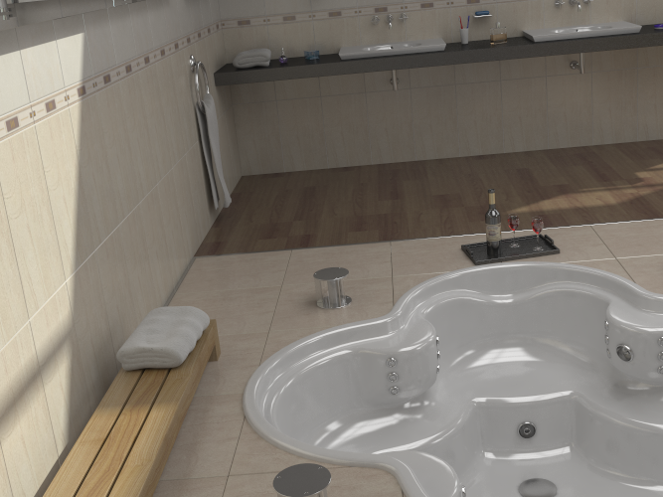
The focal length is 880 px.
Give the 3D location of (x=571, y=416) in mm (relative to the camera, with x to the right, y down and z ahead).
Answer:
(984, 691, 3624)

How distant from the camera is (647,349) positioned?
3.32m

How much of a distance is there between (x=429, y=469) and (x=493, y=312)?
143cm

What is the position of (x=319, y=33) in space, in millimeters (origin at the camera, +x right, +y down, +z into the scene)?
(-79, -1424, 5780)

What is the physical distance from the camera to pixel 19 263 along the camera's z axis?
8.16 ft

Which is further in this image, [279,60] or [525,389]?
[279,60]

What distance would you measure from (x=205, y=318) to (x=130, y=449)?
0.75 m

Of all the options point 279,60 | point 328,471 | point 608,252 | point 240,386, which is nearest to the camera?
point 328,471

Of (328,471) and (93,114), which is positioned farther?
(93,114)

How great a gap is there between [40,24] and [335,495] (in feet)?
5.51

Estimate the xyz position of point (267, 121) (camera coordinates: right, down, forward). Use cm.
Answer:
(-43, -86, 599)

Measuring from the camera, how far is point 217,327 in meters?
3.63

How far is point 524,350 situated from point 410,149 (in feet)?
7.85

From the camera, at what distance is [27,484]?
8.03ft

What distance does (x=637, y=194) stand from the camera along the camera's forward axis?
476 cm

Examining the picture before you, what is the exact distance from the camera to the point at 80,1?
2.88 metres

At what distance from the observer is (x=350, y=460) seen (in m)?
2.56

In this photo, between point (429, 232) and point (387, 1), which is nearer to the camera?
point (429, 232)

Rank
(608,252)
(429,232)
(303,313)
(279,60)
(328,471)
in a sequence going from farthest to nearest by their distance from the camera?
(279,60) → (429,232) → (608,252) → (303,313) → (328,471)

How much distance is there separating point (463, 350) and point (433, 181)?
5.87ft

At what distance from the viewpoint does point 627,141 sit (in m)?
5.91

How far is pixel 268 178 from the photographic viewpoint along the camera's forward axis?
5978mm

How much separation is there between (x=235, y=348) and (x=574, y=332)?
1.48m
